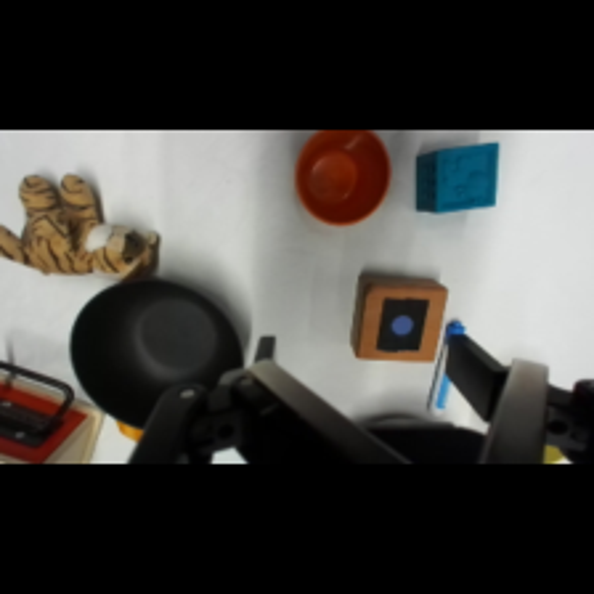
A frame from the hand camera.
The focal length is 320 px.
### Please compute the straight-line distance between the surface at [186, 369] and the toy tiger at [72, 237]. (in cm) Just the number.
19.0

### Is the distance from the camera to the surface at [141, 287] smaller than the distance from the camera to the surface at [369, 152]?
no

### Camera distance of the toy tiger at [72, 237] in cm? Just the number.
30.3

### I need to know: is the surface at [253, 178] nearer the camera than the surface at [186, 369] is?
yes

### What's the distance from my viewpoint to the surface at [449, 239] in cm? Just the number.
36.1

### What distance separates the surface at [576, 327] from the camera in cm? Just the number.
39.3

